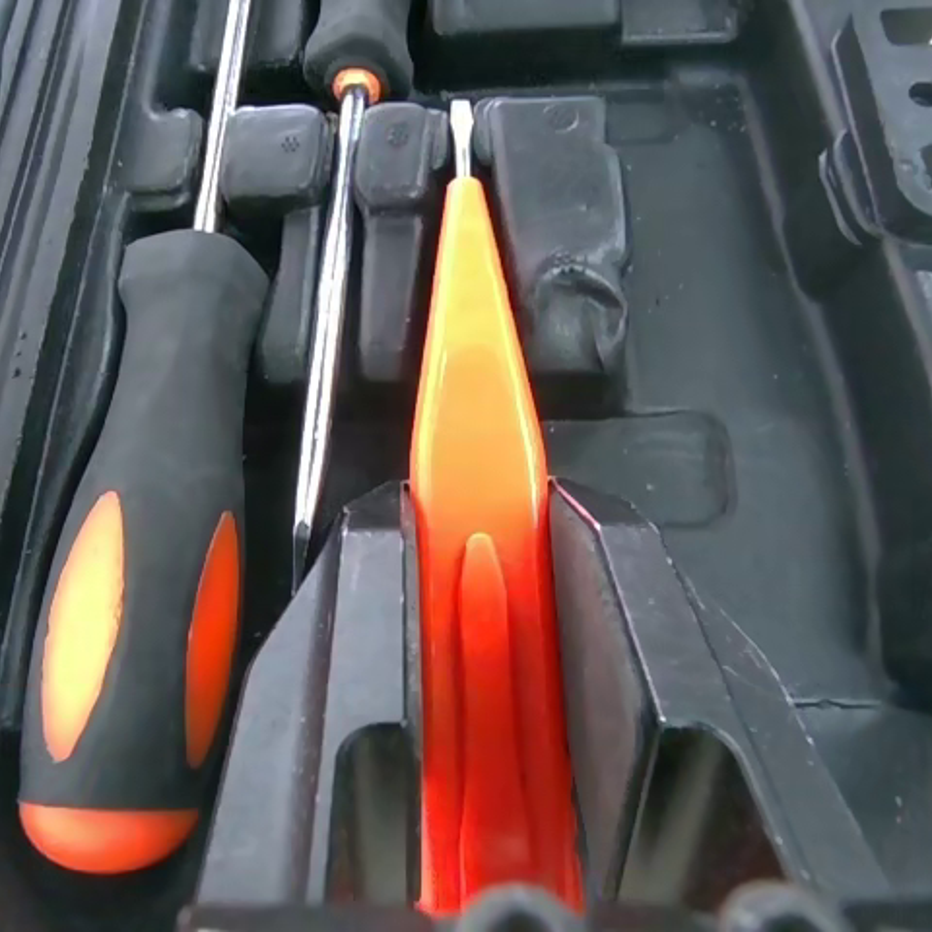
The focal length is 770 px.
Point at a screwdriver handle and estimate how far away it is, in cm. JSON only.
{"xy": [134, 622], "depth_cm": 9.4}
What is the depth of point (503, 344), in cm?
10.4
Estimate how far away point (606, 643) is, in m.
0.068
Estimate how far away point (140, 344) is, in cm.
11.1
